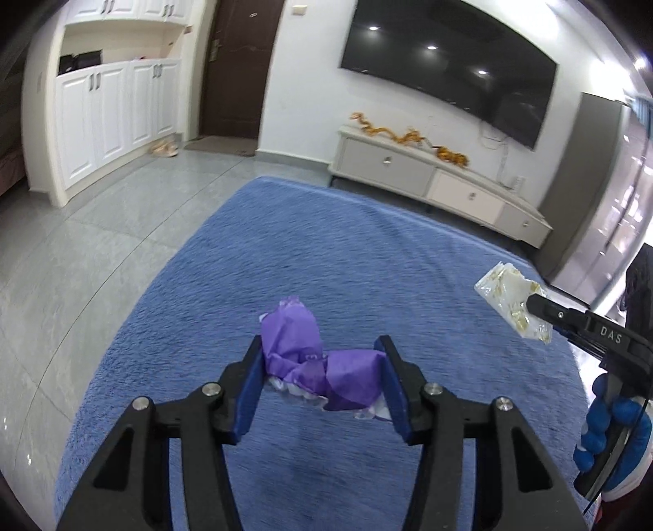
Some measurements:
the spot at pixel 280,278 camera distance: 24.1 centimeters
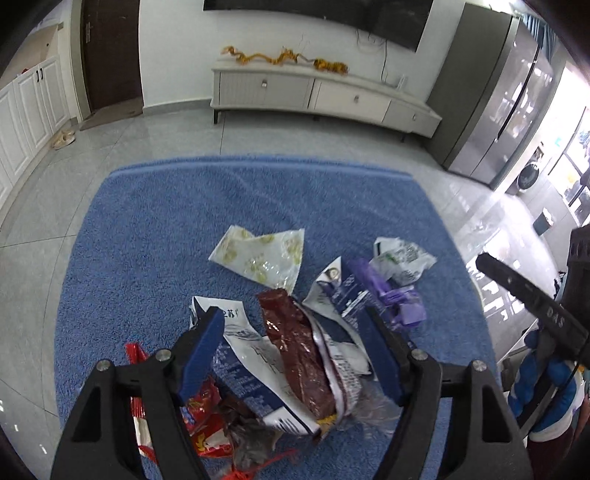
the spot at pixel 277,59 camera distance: 109.2 centimeters
